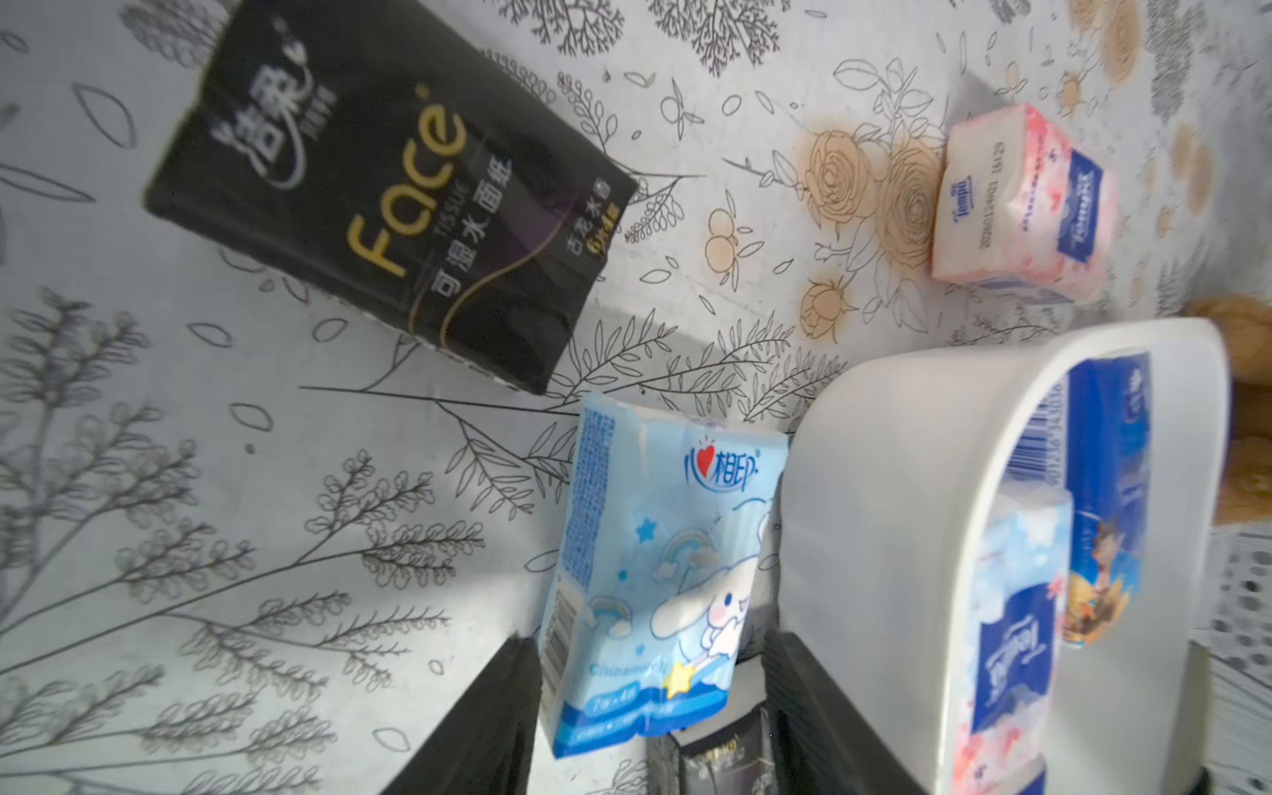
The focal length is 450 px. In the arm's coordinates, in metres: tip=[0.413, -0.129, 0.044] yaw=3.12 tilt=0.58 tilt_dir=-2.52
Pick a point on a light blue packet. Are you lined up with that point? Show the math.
Light blue packet: at (668, 564)
Where the gripper would land: (636, 644)
Error right in the picture ≈ 0.008 m
Error up in the picture ≈ 0.016 m
Picture right, in the arm's axes = (cos(yaw), sin(yaw)) = (cos(3.12), sin(3.12)) = (-1.000, 0.022)
Picture up, in the arm's axes = (-sin(yaw), cos(yaw)) = (-0.022, -1.000)
Move = error right · picture right + error up · picture up = 0.008 · (-1.000, 0.022) + 0.016 · (-0.022, -1.000) = (-0.008, -0.016) m
Goal = tip + move = (0.413, -0.129) + (-0.008, -0.016) = (0.405, -0.145) m
Distance to move = √((-0.008)² + (-0.016)²) = 0.018 m
Lined up (within 0.02 m)? 0.018 < 0.02, so yes
